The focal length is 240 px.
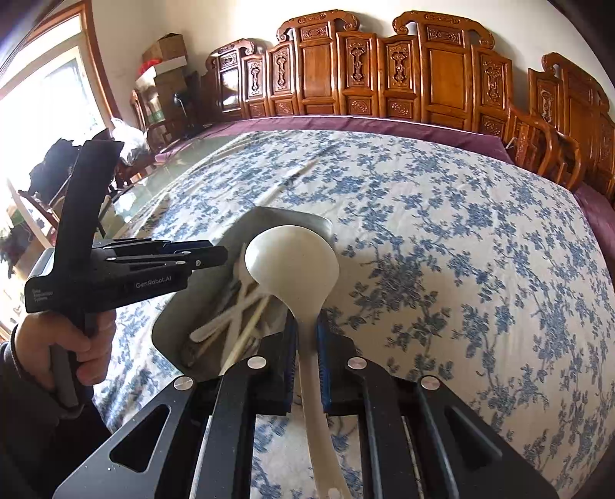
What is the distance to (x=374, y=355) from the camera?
0.660 ft

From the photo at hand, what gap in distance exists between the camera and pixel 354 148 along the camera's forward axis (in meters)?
0.502

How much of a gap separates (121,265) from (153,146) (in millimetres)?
1782

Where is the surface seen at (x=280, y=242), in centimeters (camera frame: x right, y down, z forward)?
(-1.4, -0.9, 12.8)

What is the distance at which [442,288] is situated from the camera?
232 mm

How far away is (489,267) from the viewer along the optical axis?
0.770 ft

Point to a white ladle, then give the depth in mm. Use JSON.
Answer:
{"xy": [292, 260], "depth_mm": 122}

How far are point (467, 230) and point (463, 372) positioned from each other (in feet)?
0.672

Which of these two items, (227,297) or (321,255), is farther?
(227,297)

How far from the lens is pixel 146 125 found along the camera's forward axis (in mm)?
1311

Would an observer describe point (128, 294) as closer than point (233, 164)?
Yes

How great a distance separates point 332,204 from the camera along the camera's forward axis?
1.193 ft

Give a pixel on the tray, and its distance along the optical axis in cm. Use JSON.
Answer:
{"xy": [168, 326], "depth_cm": 21.3}

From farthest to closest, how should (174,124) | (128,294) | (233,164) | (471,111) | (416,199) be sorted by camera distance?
(174,124)
(471,111)
(233,164)
(416,199)
(128,294)

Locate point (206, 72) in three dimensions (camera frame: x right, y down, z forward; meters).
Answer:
(-0.797, -1.496, 1.325)

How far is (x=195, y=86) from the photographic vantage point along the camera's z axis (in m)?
1.430

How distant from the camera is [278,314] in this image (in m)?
0.247

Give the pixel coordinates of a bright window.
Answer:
(45, 107)

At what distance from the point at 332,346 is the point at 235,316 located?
0.561ft

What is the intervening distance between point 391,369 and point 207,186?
0.509 metres
